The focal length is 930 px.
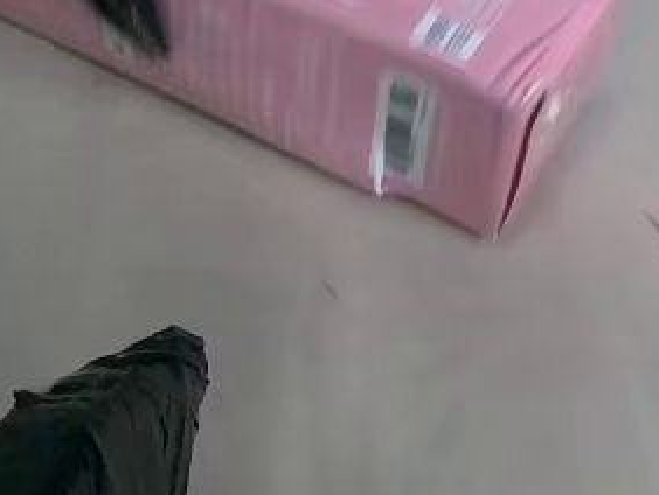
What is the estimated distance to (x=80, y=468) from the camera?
71mm

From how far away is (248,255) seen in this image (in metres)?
0.203

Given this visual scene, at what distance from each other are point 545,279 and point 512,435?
4.0cm

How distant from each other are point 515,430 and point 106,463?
0.119m

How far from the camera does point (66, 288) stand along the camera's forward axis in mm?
194

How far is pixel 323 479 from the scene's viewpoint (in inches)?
6.73

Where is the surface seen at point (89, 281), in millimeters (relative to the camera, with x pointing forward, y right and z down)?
(196, -49, 7)

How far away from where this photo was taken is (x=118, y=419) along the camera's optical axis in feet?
0.261

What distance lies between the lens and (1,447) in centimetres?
7.2

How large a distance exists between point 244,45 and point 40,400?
0.444ft

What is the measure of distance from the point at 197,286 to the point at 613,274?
0.092m

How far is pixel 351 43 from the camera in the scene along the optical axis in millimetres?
190

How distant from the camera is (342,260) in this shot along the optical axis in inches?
8.05

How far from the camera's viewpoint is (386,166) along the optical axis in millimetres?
207

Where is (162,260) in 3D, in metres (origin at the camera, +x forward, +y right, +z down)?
(0.201, -0.035, 0.003)

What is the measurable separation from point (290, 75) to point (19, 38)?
0.079 m

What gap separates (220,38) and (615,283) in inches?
4.05

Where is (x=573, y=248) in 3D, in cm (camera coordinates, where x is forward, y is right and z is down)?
(20.8, 5.6, 0.0)
